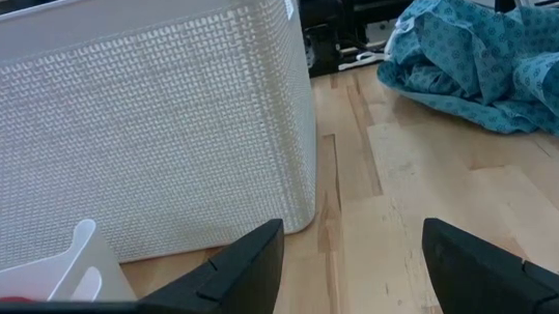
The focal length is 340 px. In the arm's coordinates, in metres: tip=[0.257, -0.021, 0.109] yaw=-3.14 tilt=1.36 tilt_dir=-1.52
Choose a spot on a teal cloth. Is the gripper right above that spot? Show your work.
Teal cloth: pixel (488, 64)
Spot straight below the gripper: below the picture
Gap right in the picture ≈ 0.165 m
Gap up in the picture ≈ 0.302 m
Picture right, in the arm's axes = (cos(yaw), sin(yaw)) = (cos(-3.14), sin(-3.14)) = (-1.000, -0.002)
Picture up, in the arm's axes = (-sin(yaw), cos(yaw)) = (0.002, -1.000)
Move = gap right × picture right + gap up × picture up = 0.165 × (-1.000, -0.002) + 0.302 × (0.002, -1.000) = (-0.164, -0.302) m
Target = tip + move = (0.257, -0.021) + (-0.164, -0.302) = (0.093, -0.323) m
Length of the move = √((-0.164)² + (-0.302)²) = 0.344 m
Lined up (within 0.02 m)? 0.344 ≥ 0.02, so no
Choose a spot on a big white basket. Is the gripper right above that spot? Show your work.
Big white basket: pixel (151, 115)
Spot straight below the gripper: below the picture
Gap right in the picture ≈ -0.143 m
Gap up in the picture ≈ 0.152 m
Picture right, in the arm's axes = (cos(yaw), sin(yaw)) = (cos(-3.14), sin(-3.14)) = (-1.000, -0.002)
Picture up, in the arm's axes = (-sin(yaw), cos(yaw)) = (0.002, -1.000)
Move = gap right × picture right + gap up × picture up = -0.143 × (-1.000, -0.002) + 0.152 × (0.002, -1.000) = (0.143, -0.152) m
Target = tip + move = (0.257, -0.021) + (0.143, -0.152) = (0.400, -0.173) m
Length of the move = √(0.143² + (-0.152)²) = 0.209 m
Lined up (within 0.02 m)? 0.209 ≥ 0.02, so no
